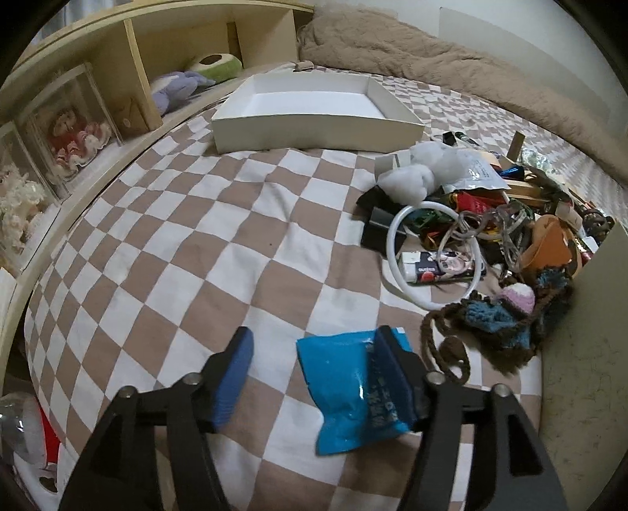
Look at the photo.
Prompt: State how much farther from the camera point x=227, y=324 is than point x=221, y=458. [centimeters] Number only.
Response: 4.8

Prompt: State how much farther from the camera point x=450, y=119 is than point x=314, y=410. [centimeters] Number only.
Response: 27.4

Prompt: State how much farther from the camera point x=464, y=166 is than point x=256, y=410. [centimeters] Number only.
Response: 5.8

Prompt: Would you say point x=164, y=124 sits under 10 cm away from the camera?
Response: nope

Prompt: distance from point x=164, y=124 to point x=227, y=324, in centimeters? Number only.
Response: 41.1

